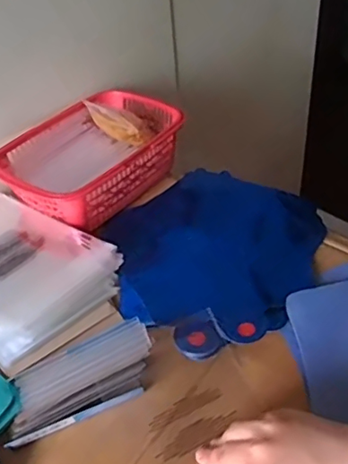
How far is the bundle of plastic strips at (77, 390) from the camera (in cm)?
48.0
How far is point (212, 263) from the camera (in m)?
0.597
